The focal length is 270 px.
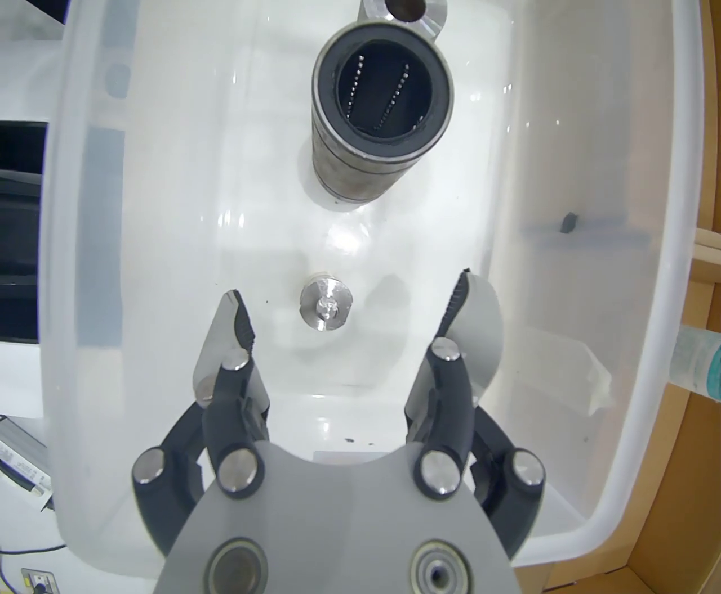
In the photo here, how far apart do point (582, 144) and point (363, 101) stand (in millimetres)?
106

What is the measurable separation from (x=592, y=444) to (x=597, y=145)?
0.426 ft

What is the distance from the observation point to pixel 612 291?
0.101m

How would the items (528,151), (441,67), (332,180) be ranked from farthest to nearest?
(528,151), (332,180), (441,67)

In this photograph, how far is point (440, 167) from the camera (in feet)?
0.552

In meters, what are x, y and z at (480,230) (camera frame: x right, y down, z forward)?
(0.085, -0.034, 0.177)

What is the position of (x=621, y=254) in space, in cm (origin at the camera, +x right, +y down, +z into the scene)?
(10.7, -1.1, 9.9)

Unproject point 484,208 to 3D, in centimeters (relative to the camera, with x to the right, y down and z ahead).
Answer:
(8.7, -4.8, 17.5)

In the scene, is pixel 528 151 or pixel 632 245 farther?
pixel 528 151

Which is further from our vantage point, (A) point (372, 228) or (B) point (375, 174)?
(A) point (372, 228)

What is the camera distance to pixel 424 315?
7.02 inches

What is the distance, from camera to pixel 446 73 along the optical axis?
0.305ft

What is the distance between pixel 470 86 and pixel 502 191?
0.069 meters

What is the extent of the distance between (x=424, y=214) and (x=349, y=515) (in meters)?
0.157

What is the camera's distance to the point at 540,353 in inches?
5.39

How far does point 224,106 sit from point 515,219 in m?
0.184

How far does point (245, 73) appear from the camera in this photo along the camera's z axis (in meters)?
0.148

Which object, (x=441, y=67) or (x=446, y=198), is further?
(x=446, y=198)

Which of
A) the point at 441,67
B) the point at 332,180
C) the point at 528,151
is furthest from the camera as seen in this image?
the point at 528,151

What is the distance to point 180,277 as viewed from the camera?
14.4cm

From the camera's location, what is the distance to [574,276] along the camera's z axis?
119mm

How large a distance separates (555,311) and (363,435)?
5.59 inches

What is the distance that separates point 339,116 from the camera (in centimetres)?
9.3
